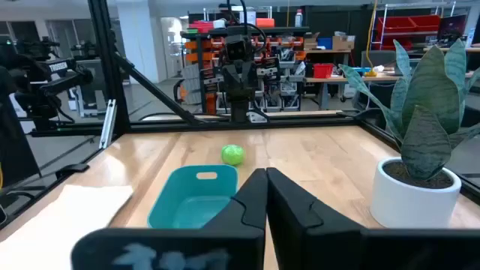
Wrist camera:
- If the end effector travels 40 centimetres straight along where it's pointed, does it stop short of the teal tupperware seen at column 193, row 198? Return a boolean.
- false
- Forward gap along the gripper's axis between gripper tips and the white pot seen at column 409, row 206? A rough figure will do.
- 16 centimetres
- Which way should the end effector shift to line up with the teal tupperware seen at column 193, row 198, left or right?
- left
- Checking alignment with the white pot seen at column 409, row 206: does the arm go left or right?
- right
- How far is the teal tupperware seen at column 193, row 198 displaced vertically from the end effector's aim, in the end effector frame? A rough figure will do.
- 17 centimetres down
